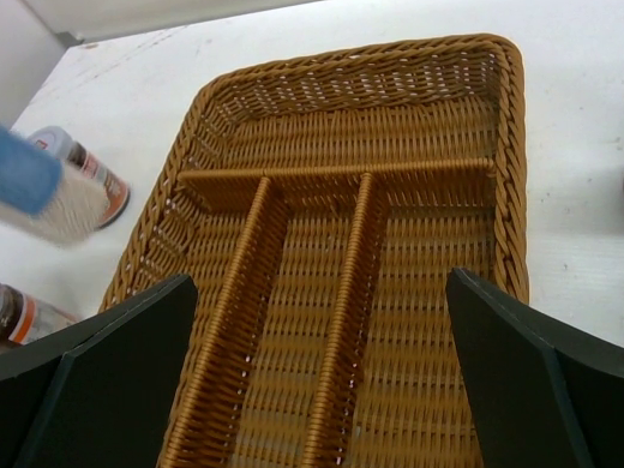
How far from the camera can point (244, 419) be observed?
1.077ft

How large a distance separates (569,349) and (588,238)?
0.270m

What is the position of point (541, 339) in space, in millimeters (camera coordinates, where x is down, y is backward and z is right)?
(20, -86, 43)

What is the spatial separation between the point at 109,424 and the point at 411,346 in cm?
24.0

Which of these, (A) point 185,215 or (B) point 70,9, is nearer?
(A) point 185,215

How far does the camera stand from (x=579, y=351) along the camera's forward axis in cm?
7.9

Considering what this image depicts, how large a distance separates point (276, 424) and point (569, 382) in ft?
0.907

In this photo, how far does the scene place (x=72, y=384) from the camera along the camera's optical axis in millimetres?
84

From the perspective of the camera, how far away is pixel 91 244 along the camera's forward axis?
49.6 centimetres

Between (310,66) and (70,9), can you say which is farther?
(70,9)

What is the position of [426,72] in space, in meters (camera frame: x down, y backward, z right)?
(-0.136, -0.388, 0.096)

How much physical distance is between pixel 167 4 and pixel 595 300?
682 mm

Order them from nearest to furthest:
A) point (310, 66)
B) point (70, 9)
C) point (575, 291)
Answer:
point (575, 291) < point (310, 66) < point (70, 9)

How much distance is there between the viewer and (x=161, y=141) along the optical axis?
1.780 ft

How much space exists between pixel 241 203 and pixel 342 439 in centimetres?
21.1

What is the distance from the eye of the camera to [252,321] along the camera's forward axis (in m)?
0.348

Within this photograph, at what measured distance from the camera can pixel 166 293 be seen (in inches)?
5.03

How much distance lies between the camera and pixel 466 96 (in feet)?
1.279

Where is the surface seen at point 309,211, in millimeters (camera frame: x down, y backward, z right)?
(-19, -395, -2)

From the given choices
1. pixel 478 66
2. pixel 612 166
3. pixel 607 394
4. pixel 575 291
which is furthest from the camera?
pixel 478 66

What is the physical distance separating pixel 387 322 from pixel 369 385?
44mm

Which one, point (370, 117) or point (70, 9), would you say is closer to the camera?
point (370, 117)

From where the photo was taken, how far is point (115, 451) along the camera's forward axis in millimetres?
99
